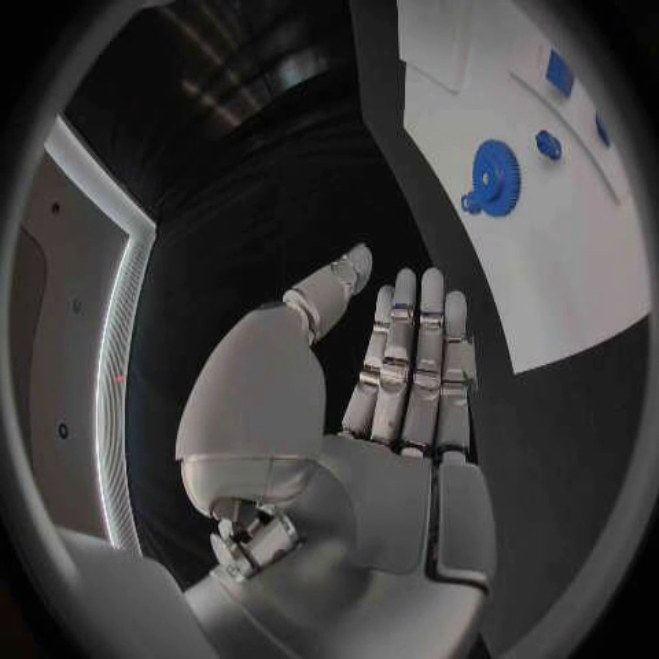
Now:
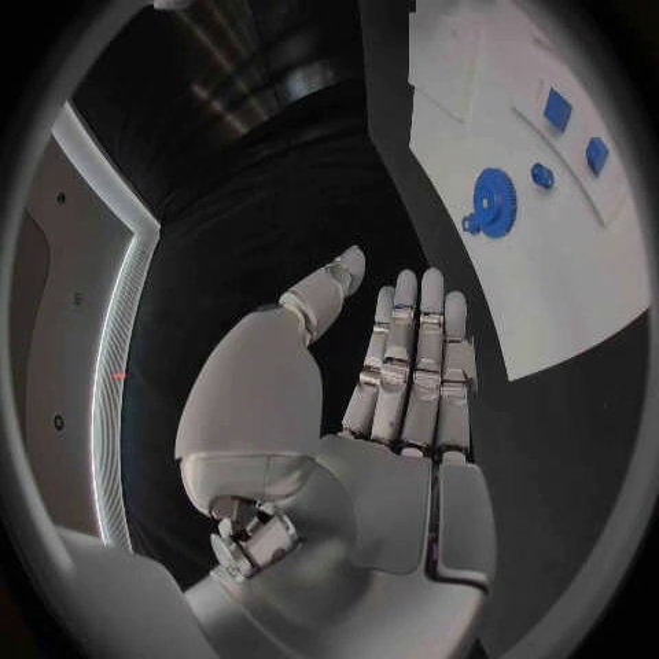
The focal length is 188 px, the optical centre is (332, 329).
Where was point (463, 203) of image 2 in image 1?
[461, 181]
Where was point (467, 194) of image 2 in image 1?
[466, 170]
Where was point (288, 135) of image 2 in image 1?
[282, 125]
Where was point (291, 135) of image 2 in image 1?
[285, 124]
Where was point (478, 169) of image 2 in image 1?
[477, 142]
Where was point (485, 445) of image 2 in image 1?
[488, 441]
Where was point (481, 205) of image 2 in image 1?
[481, 181]
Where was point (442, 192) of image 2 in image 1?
[439, 171]
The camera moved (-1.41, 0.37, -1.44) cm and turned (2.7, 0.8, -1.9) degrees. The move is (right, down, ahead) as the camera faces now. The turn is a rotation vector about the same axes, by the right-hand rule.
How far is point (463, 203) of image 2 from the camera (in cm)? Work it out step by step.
Same point in image 1: (461, 181)
Lens distortion: too large to triangulate
Depth by eye: about 18.0 cm
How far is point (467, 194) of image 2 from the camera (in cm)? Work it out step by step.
Same point in image 1: (466, 170)
Lens distortion: too large to triangulate
Depth by eye: about 16.7 cm
